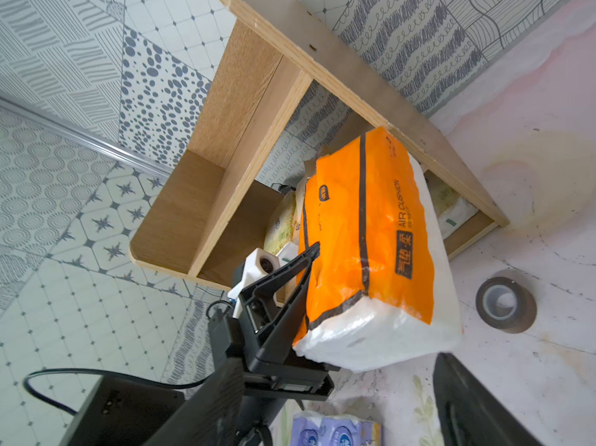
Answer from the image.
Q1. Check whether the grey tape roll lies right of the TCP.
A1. yes

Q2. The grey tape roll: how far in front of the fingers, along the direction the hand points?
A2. around 17.3 cm

